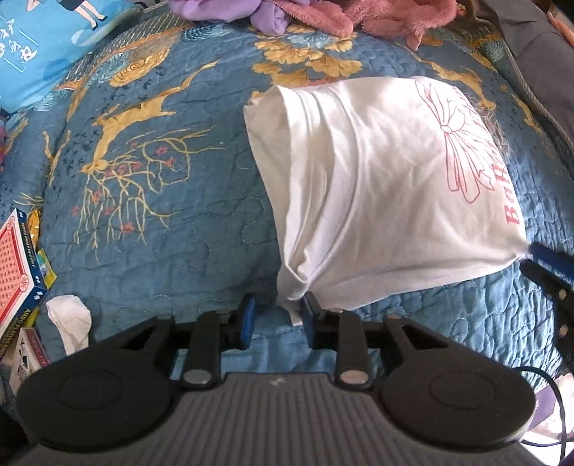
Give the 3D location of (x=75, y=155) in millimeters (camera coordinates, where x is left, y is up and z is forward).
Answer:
(235, 93, 237)

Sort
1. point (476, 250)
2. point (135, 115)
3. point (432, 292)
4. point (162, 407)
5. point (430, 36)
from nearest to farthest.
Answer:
point (162, 407)
point (476, 250)
point (432, 292)
point (135, 115)
point (430, 36)

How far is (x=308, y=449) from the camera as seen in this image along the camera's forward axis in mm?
36

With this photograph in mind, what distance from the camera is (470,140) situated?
0.157 m

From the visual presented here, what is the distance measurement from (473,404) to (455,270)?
0.468ft

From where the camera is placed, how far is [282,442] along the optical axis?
38 mm

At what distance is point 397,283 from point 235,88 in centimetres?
22.7

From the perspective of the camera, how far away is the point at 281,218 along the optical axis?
159 millimetres

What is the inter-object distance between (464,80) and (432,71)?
0.057 meters

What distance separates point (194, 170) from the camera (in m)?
0.206

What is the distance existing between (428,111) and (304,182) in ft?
0.375

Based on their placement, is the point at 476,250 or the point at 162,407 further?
the point at 476,250

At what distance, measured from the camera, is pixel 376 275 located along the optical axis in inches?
6.22

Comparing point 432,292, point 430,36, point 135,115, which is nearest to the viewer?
point 432,292

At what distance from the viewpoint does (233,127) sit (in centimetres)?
21.9

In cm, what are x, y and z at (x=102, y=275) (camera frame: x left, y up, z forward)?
(14.3, -3.4, 18.4)

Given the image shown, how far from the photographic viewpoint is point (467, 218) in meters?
0.148

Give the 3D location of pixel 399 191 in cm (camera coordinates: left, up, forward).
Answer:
(-7.8, 2.7, 15.4)

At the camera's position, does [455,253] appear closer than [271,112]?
Yes

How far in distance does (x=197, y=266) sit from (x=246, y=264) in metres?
0.036

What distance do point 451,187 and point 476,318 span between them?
0.350 ft

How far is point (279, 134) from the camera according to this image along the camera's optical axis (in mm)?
179

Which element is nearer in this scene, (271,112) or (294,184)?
(294,184)
